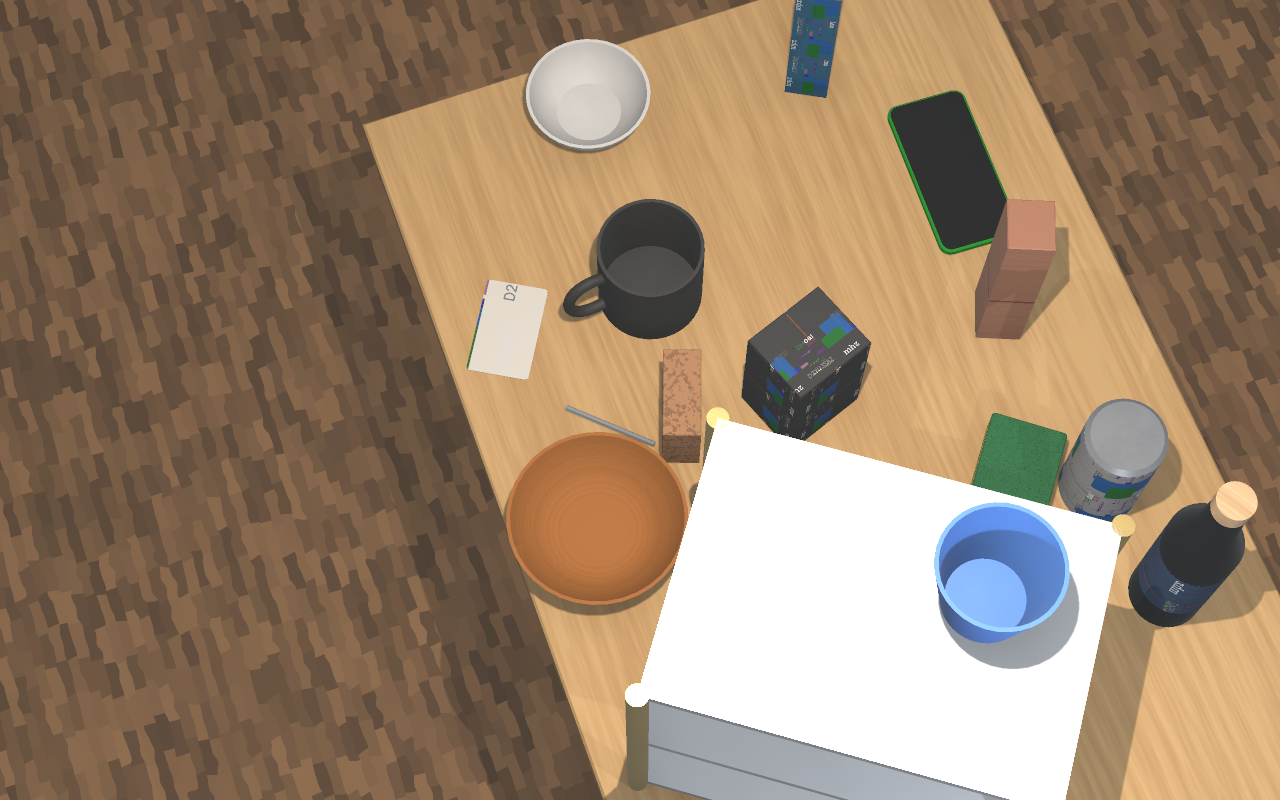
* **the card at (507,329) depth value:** 6 ft.
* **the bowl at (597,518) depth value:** 6 ft.
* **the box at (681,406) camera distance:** 6 ft.
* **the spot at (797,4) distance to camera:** 6 ft.
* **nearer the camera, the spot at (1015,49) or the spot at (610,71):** The spot at (610,71).
